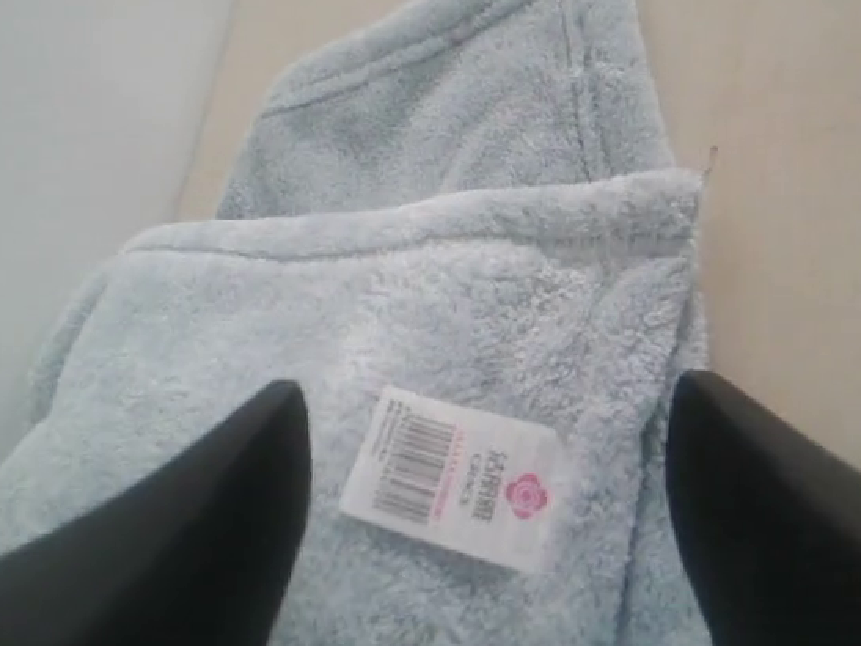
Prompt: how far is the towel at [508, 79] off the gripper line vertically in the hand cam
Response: 4.1 centimeters up

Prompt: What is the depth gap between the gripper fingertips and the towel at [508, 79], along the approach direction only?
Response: about 14.1 centimeters

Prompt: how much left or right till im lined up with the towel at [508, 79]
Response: 0.4 centimeters right

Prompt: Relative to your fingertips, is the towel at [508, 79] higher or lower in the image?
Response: higher

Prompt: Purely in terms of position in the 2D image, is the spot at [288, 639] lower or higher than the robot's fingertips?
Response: lower

